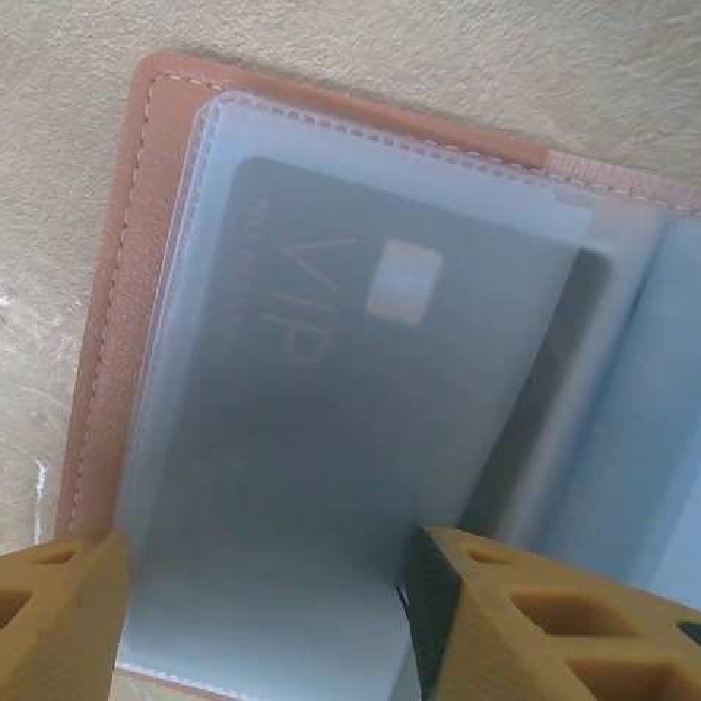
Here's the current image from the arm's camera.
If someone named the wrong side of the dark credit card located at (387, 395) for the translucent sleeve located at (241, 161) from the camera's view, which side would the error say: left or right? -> right
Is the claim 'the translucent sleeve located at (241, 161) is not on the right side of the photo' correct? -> yes
